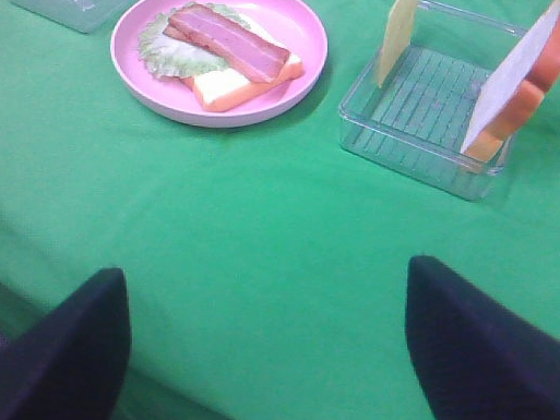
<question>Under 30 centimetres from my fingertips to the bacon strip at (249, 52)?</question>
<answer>no</answer>
